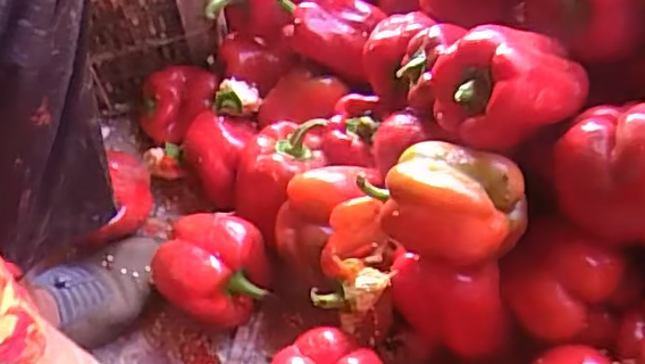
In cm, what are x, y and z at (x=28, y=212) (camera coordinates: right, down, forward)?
(-19.5, 2.0, 45.7)

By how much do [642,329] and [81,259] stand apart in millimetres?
481

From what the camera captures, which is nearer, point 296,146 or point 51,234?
point 51,234

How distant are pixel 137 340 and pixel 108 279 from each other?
2.50 inches

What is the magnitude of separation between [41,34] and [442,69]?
0.282 m

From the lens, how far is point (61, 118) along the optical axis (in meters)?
0.434

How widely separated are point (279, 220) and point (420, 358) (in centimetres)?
17.2

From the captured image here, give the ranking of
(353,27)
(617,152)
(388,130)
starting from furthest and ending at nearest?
1. (353,27)
2. (388,130)
3. (617,152)

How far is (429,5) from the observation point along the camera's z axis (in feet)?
2.091

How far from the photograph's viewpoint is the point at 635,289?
494 mm

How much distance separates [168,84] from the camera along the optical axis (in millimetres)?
756

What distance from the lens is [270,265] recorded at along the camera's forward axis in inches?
25.48

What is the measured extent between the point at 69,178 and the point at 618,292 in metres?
0.398

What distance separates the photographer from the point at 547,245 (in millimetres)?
536

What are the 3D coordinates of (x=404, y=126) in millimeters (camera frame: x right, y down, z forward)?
(70, -47, 589)

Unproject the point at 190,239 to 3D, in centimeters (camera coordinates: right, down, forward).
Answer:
(-11.8, 5.1, 61.7)

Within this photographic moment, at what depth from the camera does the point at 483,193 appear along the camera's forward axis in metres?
0.477

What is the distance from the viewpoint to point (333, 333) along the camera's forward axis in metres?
0.549

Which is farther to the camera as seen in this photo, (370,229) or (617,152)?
(370,229)

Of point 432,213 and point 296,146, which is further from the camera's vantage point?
point 296,146

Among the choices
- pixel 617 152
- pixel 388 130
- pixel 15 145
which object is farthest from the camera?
pixel 388 130

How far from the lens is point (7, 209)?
43.1cm

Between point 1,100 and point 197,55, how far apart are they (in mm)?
429
